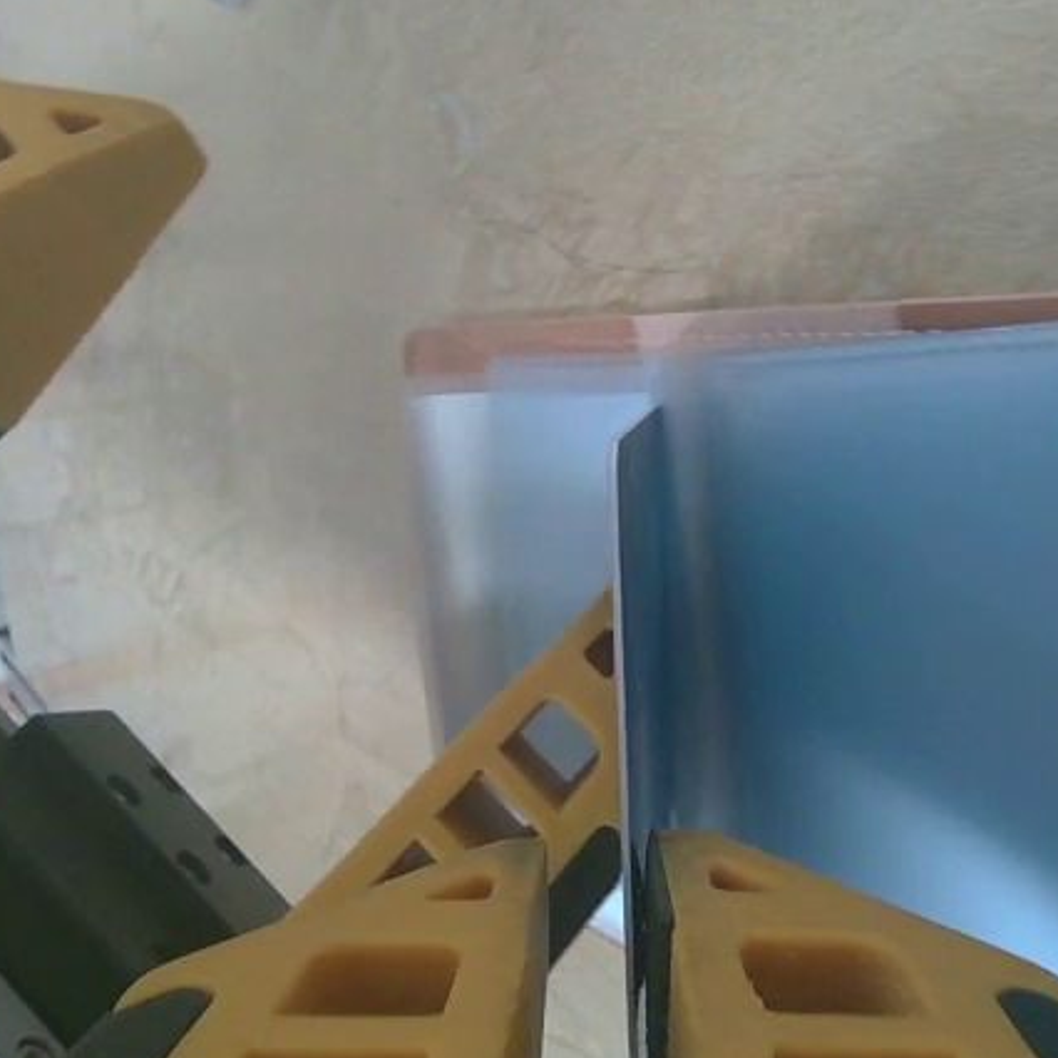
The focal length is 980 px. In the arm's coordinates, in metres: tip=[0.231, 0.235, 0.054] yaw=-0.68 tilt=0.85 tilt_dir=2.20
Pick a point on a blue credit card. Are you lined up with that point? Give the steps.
Blue credit card: pixel (954, 607)
Where the gripper would land, going straight down: (832, 753)
Error right in the image ≈ 0.015 m
Error up in the image ≈ 0.023 m
Image right, in the arm's axes = (cos(yaw), sin(yaw)) = (cos(-0.68), sin(-0.68)) = (0.778, -0.629)
Image up, in the arm's axes = (-sin(yaw), cos(yaw)) = (0.629, 0.778)
Move = error right · image right + error up · image up = 0.015 · (0.778, -0.629) + 0.023 · (0.629, 0.778) = (0.026, 0.008) m
New position = tip + move = (0.231, 0.235) + (0.026, 0.008) = (0.257, 0.243) m
Distance to move = √(0.026² + 0.008²) = 0.027 m
Lined up (within 0.02 m)? 0.027 ≥ 0.02, so no
